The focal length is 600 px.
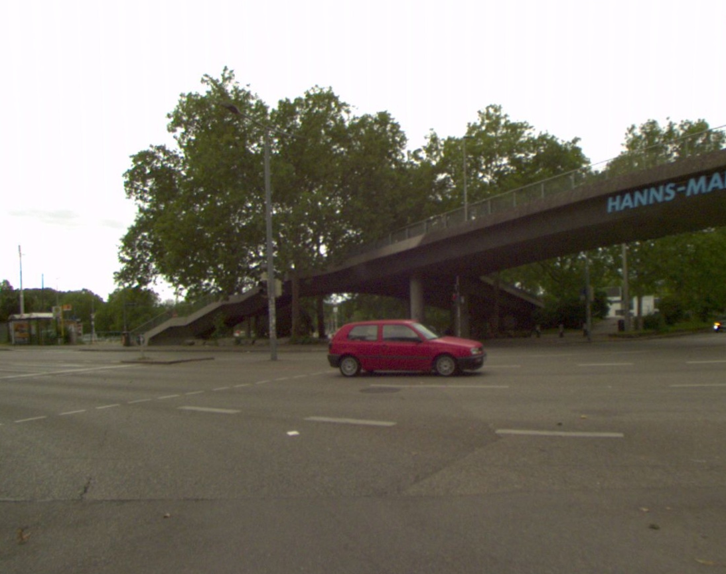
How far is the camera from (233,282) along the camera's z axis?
35.1 metres

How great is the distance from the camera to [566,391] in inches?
426

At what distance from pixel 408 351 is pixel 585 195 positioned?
42.3 feet

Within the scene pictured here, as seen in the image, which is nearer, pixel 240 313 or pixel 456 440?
pixel 456 440

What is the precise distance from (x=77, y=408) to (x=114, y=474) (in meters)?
6.07

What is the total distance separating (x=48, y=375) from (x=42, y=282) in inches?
1654

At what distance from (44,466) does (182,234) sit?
3103 cm

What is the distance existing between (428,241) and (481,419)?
24.1m

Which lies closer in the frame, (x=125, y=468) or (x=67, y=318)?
(x=125, y=468)

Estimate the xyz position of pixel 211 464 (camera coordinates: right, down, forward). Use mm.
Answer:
(-1752, 2092, 7061)

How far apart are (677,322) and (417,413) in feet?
158

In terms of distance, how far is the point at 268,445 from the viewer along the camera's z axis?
26.2 ft

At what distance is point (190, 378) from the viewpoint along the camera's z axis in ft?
57.7

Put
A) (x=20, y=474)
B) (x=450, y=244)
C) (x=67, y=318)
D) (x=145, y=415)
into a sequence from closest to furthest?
(x=20, y=474), (x=145, y=415), (x=450, y=244), (x=67, y=318)

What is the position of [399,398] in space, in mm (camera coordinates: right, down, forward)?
(708, 2024, 10751)

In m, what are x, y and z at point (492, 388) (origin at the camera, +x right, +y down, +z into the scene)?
(2.58, 2.02, 11.64)

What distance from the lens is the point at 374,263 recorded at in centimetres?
3688

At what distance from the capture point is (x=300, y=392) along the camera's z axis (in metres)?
13.3

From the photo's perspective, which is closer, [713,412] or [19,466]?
[19,466]

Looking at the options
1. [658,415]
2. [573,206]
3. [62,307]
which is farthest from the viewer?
[62,307]

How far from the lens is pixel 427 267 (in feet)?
119

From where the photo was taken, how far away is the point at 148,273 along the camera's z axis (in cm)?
4974

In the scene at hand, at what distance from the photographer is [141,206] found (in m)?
49.1
